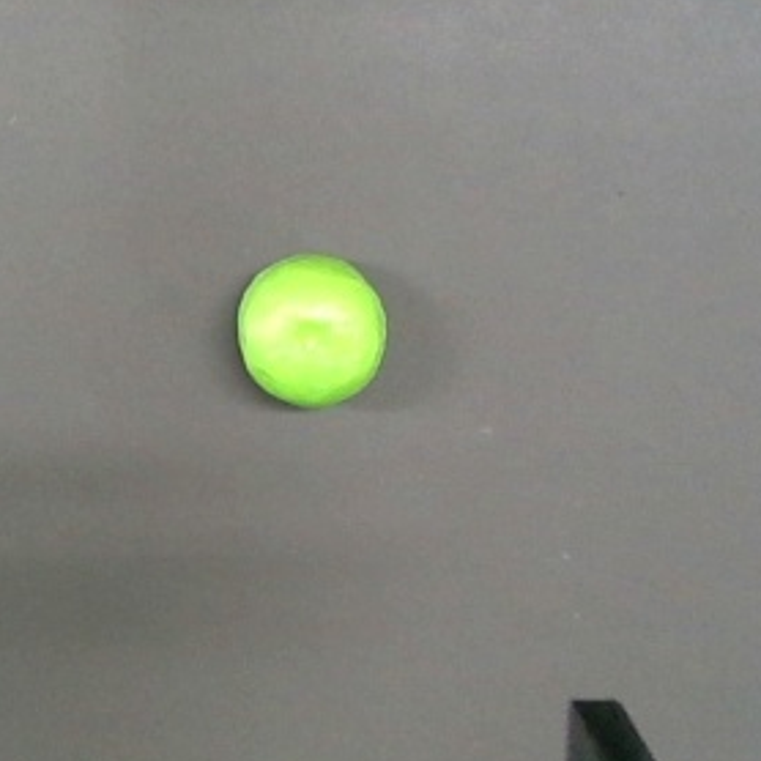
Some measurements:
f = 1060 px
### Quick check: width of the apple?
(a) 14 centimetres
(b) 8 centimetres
b

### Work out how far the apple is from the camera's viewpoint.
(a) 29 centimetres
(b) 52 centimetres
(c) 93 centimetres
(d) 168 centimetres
b

